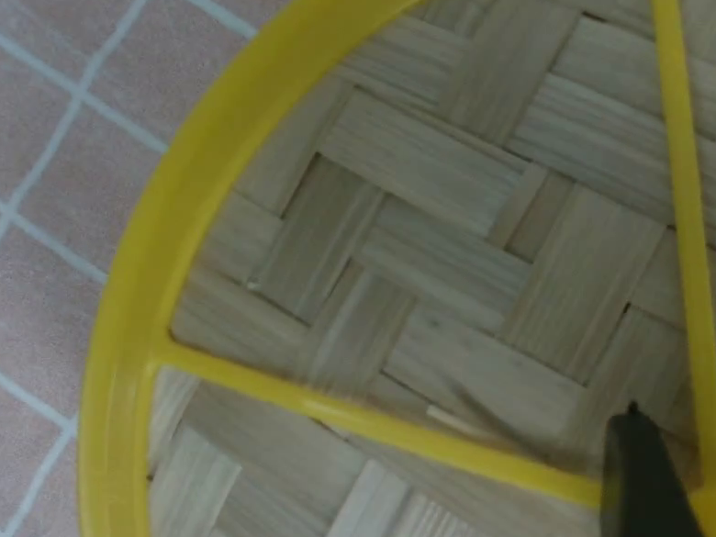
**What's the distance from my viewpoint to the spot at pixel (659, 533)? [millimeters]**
About 83 mm.

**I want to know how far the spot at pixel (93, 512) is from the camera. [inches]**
About 6.8 in.

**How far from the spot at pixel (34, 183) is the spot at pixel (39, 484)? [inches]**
About 3.5 in.

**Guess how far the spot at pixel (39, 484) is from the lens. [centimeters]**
About 25.7 cm.

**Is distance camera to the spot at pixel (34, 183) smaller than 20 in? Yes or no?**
Yes.

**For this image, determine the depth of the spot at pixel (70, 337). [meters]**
About 0.255 m.

